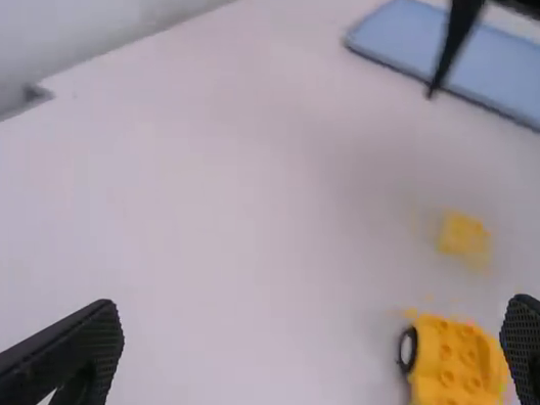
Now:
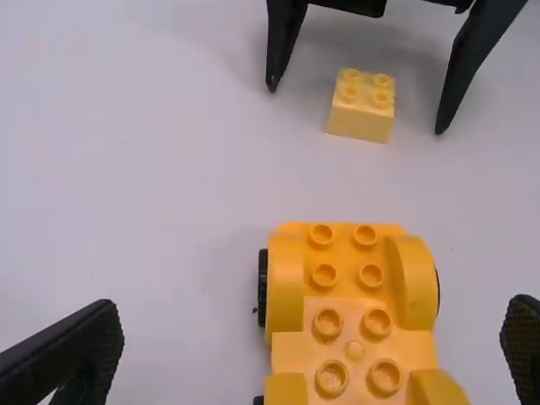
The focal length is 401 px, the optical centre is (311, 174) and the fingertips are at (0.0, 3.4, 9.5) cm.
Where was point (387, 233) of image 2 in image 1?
[479, 334]
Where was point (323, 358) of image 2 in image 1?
[446, 396]
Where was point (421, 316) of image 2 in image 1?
[499, 386]
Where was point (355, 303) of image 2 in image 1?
[462, 370]
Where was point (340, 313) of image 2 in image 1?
[454, 374]
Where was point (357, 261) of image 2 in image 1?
[462, 346]
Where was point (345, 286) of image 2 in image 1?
[456, 359]
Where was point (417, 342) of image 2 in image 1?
[494, 401]
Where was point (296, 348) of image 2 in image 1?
[432, 387]
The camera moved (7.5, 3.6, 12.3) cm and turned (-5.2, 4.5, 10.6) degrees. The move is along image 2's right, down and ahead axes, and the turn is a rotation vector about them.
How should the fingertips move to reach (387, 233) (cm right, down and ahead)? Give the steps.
In image 1: (479, 334)
Lens distortion: small
Corrected for the turn = (479, 334) rotated by (5.2, -4.5, -10.6) degrees = (461, 261)
Parallax in x = 461 - 387 = 74 px
Pixels from centre = 461 - 311 = 150 px
Depth = (focal length × move right - pixels from centre × move ahead) / parallax = (401 × 7.5 - 150 × 12.3) / 74 = (3007.5 - 1845) / 74 = 1162.5 / 74 = 15.7 cm
Right of the camera = (x - centre x) × depth / focal length = (387 - 311) × 15.7 / 401 = 3.0 cm
Down from the camera = (y - centre y) × depth / focal length = (233 - 174) × 15.7 / 401 = 2.3 cm
Offset = (right, down, depth) - fingertips = (3.0, 2.3, 15.7) - (0.0, 3.4, 9.5) = (3.0, -1.1, 6.2) cm
Between the fingers? no
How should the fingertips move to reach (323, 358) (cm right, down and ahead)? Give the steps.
In image 1: (446, 396)
Lens distortion: small
Corrected for the turn = (446, 396) rotated by (5.2, -4.5, -10.6) degrees = (440, 322)
Parallax in x = 440 - 323 = 117 px
Pixels from centre = 440 - 311 = 129 px
Depth = (focal length × move right - pixels from centre × move ahead) / parallax = (401 × 7.5 - 129 × 12.3) / 117 = (3007.5 - 1586.7) / 117 = 1420.8 / 117 = 12.1 cm
Right of the camera = (x - centre x) × depth / focal length = (323 - 311) × 12.1 / 401 = 0.4 cm
Down from the camera = (y - centre y) × depth / focal length = (358 - 174) × 12.1 / 401 = 5.6 cm
Offset = (right, down, depth) - fingertips = (0.4, 5.6, 12.1) - (0.0, 3.4, 9.5) = (0.4, 2.2, 2.6) cm
Between the fingers? no
